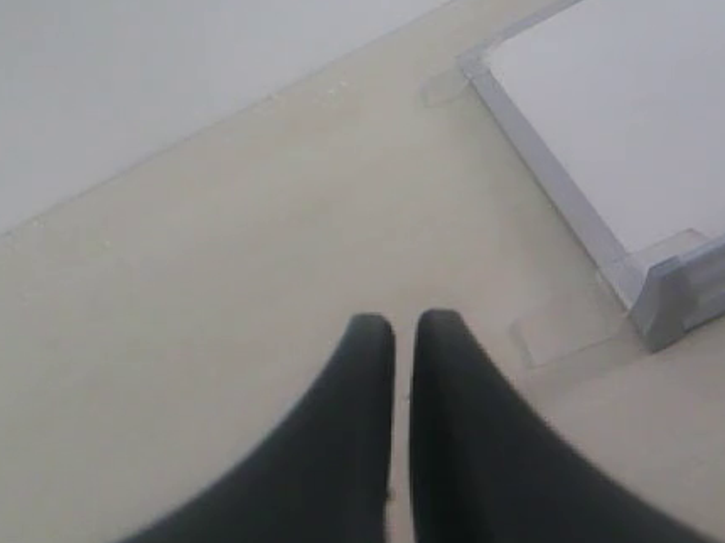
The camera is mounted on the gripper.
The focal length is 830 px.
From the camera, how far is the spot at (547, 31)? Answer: 20.6 inches
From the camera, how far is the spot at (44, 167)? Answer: 28.0 inches
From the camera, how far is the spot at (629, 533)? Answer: 2.6 inches
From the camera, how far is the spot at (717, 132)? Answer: 14.9 inches
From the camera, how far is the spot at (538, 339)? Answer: 14.4 inches
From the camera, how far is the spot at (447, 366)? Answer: 3.9 inches
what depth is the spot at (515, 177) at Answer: 17.7 inches
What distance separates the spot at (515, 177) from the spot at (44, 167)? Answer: 17.3 inches
